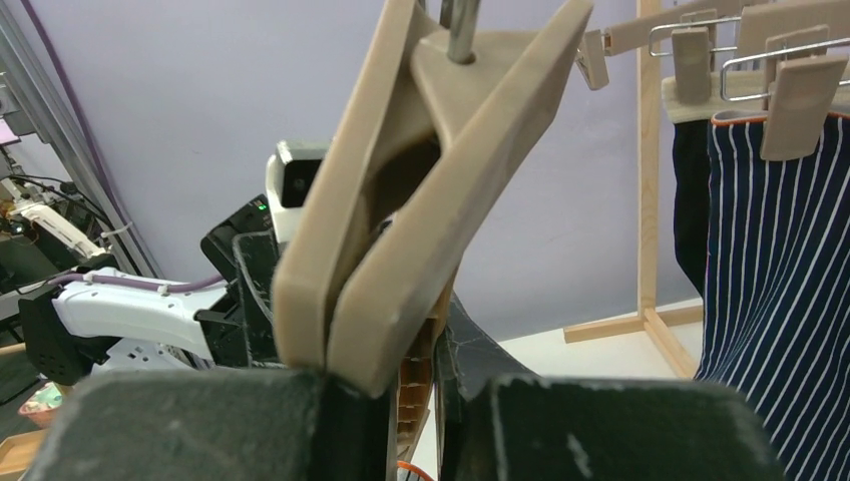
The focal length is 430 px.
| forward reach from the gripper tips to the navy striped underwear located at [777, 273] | 5.5 centimeters |
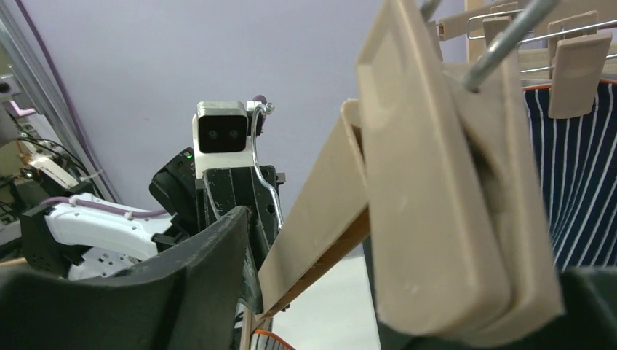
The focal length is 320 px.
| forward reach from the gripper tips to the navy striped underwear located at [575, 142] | 5.9 centimeters |
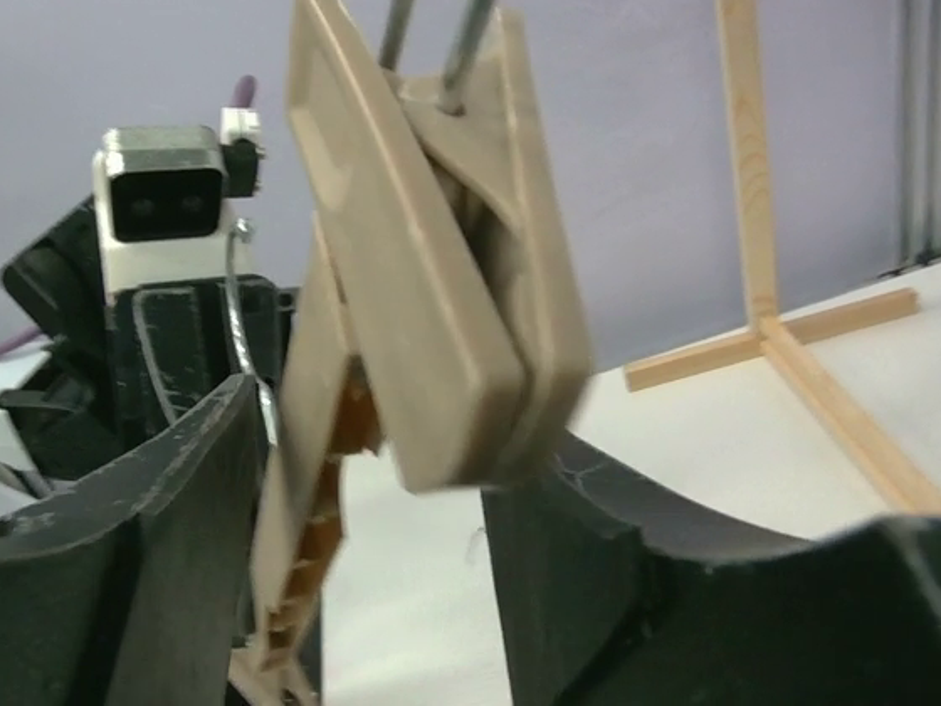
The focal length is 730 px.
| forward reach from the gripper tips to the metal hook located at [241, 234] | 12.9 centimeters |
